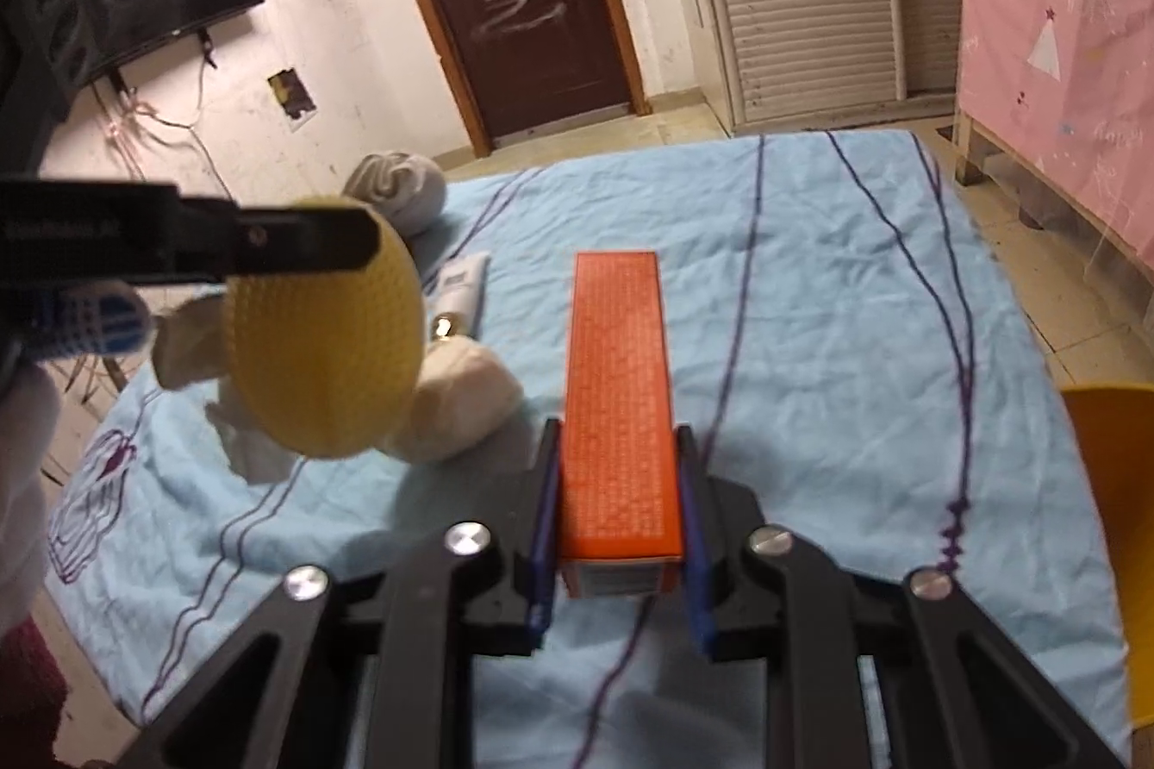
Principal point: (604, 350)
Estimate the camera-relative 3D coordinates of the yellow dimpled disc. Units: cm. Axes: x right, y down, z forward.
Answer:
(-8.2, 1.4, 13.5)
